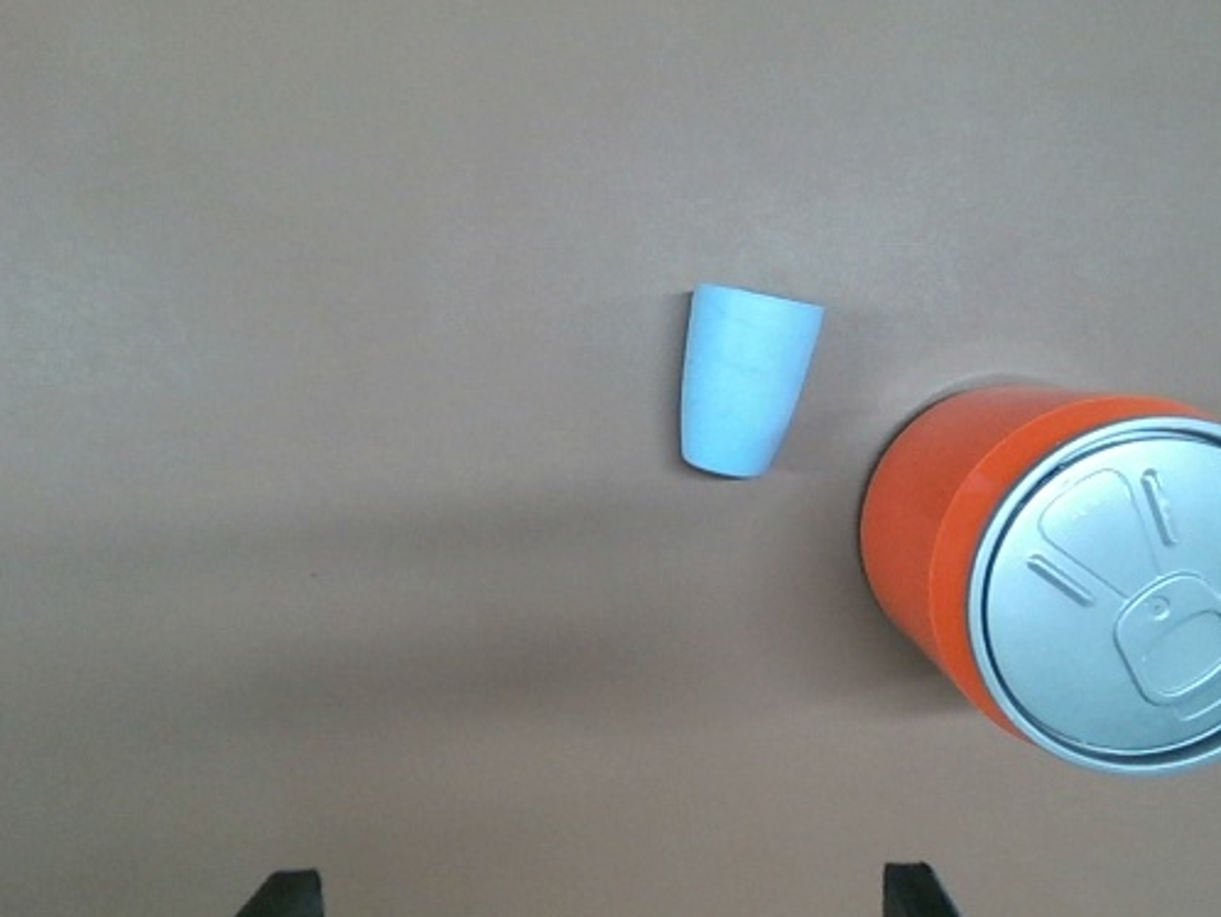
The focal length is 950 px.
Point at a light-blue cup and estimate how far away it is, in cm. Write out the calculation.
Location: (751, 339)
Edges: (722, 475), (760, 295)
Size in the image = sqrt((760 - 722)**2 + (475 - 295)**2) = 184 px
Actual size ~ 10.9 cm
Depth = focal length * actual size / size in the image = 950 * 10.9 / 184 = 56.3 cm
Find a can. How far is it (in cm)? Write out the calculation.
Location: (1111, 565)
Edges: (1013, 733), (1178, 404)
Size in the image = sqrt((1178 - 1013)**2 + (733 - 404)**2) = 368 px
Actual size ~ 16.3 cm
Depth = focal length * actual size / size in the image = 950 * 16.3 / 368 = 42.1 cm
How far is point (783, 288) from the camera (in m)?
0.591
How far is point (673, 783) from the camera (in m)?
0.650
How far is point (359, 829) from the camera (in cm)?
65.6
